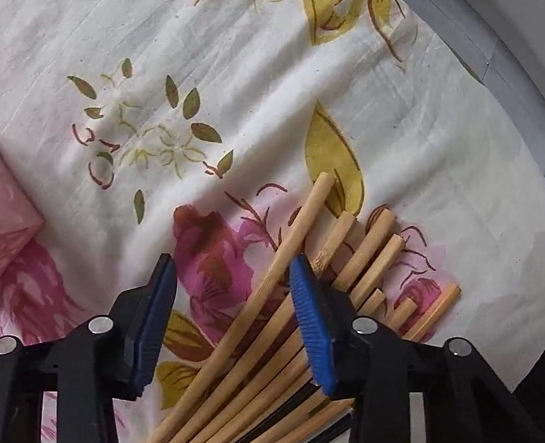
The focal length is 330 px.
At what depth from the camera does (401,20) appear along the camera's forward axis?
135 millimetres

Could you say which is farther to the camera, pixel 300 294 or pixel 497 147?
pixel 497 147

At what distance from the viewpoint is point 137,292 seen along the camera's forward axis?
0.302 ft

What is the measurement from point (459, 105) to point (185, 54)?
0.457 ft

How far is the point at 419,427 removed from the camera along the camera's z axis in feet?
0.572

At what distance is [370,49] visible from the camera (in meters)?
0.134

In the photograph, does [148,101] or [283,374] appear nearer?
[148,101]

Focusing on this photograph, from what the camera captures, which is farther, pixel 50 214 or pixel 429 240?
pixel 429 240

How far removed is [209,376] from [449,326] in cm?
13.3

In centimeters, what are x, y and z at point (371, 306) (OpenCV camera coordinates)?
(4.7, 4.1, 14.9)

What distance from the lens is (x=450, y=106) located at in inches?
5.68

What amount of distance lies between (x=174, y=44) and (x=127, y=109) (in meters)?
0.036

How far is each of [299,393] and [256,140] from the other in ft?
0.410

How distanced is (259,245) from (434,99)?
11.2 cm

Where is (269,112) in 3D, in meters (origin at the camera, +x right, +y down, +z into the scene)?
(-0.001, -0.045, 0.132)

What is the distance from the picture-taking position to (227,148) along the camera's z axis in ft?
0.434

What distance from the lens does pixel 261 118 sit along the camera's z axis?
0.132 metres

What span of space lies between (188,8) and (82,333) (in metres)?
0.136

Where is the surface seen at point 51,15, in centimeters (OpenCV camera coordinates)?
(-10.8, -10.0, 11.1)

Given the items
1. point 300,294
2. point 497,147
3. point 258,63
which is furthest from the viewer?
point 497,147

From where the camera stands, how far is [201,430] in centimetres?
15.1

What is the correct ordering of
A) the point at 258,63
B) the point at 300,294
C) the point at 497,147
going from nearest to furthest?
the point at 300,294, the point at 258,63, the point at 497,147

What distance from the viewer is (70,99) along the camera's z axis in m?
0.121
